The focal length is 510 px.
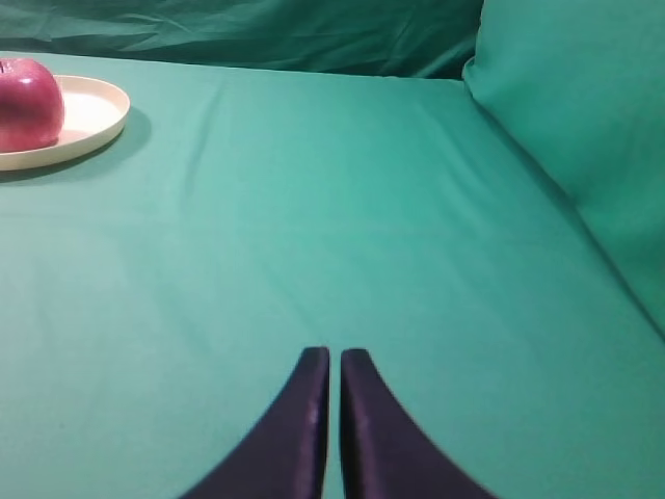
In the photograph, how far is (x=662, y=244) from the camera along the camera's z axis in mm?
327

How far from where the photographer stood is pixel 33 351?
28.1cm

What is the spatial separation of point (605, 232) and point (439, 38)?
0.41 m

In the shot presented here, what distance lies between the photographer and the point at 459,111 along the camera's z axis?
1.918 feet

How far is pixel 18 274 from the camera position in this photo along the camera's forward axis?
1.081 ft

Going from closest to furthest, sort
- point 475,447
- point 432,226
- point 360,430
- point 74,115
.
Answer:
point 360,430 → point 475,447 → point 432,226 → point 74,115

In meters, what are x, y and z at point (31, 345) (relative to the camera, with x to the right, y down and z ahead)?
(-0.165, 0.058, 0.285)

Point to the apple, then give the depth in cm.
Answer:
[26, 103], 42.2 cm

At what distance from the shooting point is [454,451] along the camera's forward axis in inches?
9.77

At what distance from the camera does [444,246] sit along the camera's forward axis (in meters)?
0.38

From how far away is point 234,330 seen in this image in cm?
30.2

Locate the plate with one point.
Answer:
(88,113)

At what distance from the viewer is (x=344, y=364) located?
0.347 feet

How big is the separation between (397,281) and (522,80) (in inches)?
10.72

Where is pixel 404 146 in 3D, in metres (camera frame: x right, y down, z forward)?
(0.073, -0.094, 0.507)

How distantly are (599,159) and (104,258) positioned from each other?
36.2 cm

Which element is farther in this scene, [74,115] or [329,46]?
[329,46]

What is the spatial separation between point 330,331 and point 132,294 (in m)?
0.13

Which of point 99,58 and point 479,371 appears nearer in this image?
point 479,371
